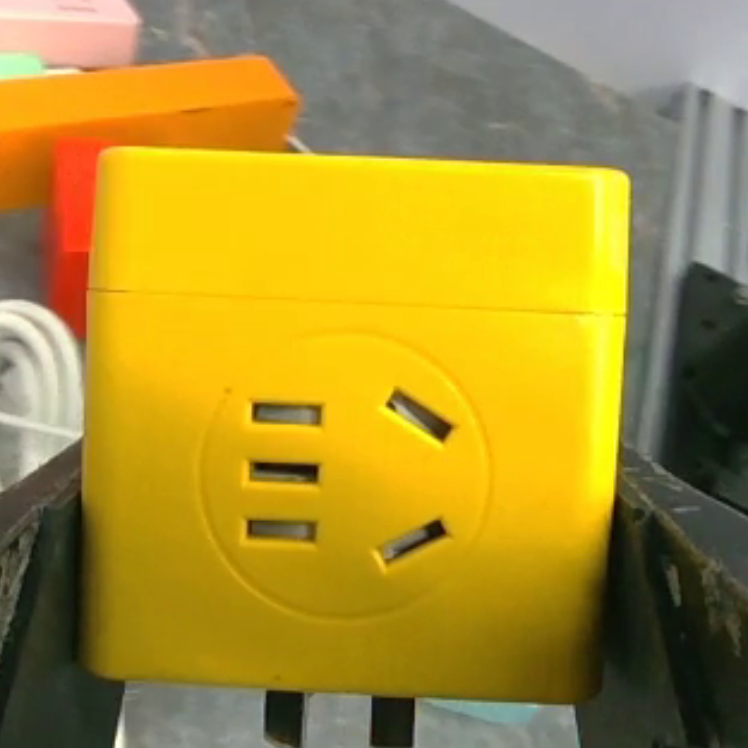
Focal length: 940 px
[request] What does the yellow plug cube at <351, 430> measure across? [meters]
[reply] Best guess: 0.057m.
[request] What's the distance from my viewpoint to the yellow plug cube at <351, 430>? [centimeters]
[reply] Its depth is about 10.0cm.
